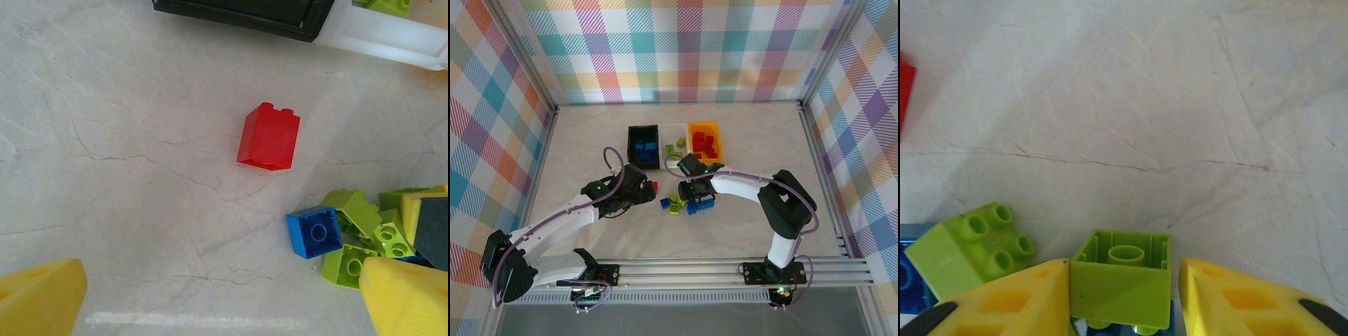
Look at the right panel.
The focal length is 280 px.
What's the fingertip-to-target distance if the target is the upturned lime brick at (x=1121, y=280)? -> about 1.0 centimeters
